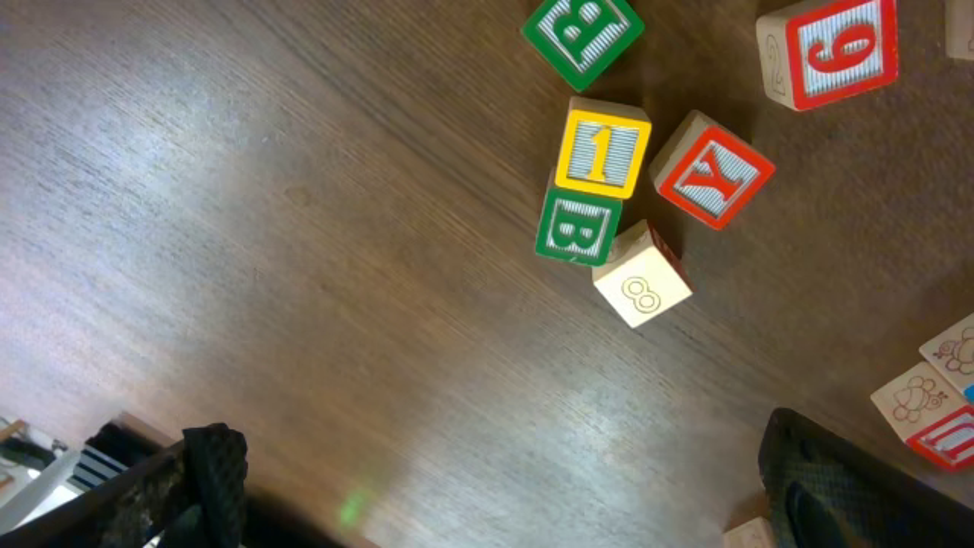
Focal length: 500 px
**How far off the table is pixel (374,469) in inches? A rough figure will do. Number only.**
0

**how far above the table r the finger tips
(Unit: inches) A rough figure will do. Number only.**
6

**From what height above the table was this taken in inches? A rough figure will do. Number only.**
9

